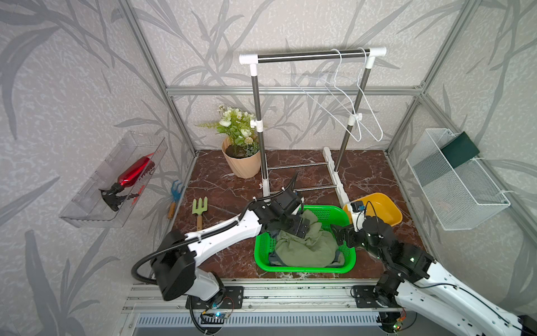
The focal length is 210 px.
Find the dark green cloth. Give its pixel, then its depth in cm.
(454, 151), 74.8 cm
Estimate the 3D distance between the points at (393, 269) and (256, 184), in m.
0.718
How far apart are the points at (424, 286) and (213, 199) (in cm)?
87.5
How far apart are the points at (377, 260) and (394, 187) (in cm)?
40.6
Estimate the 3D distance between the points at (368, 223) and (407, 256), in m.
0.116
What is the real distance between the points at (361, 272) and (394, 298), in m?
0.185
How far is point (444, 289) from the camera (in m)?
0.468
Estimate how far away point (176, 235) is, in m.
0.443
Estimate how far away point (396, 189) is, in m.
1.058
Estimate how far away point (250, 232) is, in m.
0.528
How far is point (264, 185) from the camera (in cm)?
101.8
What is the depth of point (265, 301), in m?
0.748
